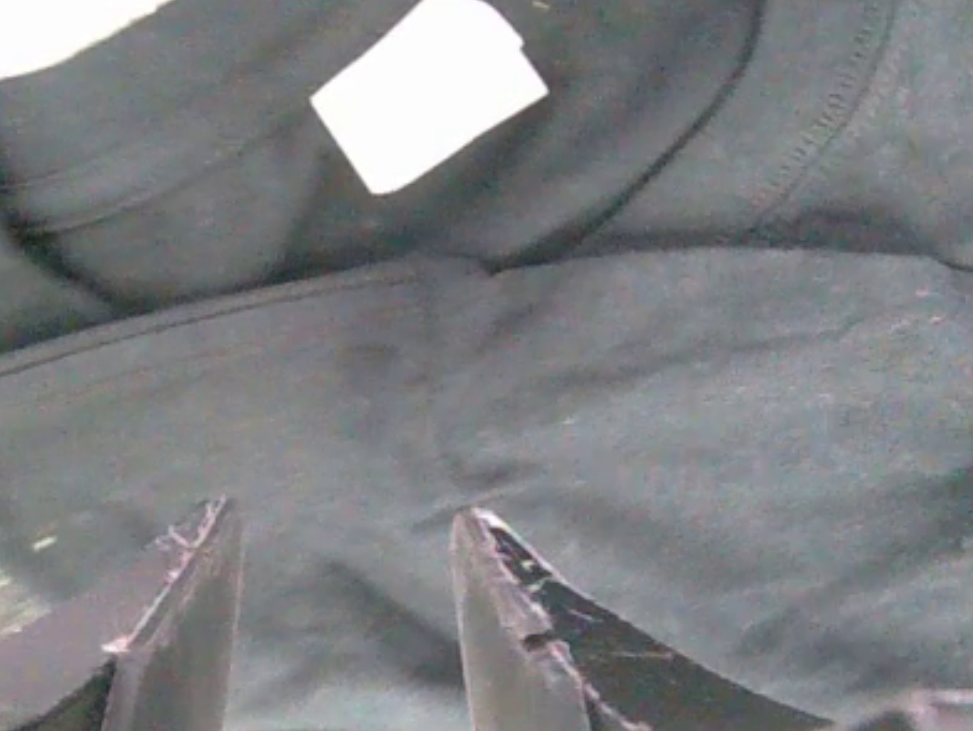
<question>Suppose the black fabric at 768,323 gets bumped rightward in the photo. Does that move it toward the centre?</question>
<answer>no</answer>
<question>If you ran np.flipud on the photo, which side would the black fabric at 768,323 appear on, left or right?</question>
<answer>right</answer>
